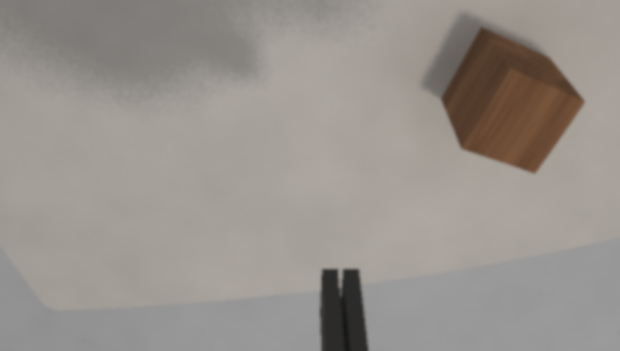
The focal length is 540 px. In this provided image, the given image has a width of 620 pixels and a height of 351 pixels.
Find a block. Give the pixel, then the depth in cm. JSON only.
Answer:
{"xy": [510, 101], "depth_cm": 15.8}

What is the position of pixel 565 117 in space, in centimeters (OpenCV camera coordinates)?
(8.3, -1.8, 16.1)

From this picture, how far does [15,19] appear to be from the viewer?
0.554ft

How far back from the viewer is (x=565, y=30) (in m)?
0.175

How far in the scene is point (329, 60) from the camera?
0.601 ft

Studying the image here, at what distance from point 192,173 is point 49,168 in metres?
0.063

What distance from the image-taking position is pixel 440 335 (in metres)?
0.292

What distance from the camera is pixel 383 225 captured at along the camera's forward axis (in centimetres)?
23.3

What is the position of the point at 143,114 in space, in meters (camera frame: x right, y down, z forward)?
(-0.063, -0.023, 0.196)

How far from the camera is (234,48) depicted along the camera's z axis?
180mm

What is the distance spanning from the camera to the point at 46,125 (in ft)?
0.649

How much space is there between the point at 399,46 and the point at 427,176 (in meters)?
0.060

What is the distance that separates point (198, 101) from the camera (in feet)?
0.632
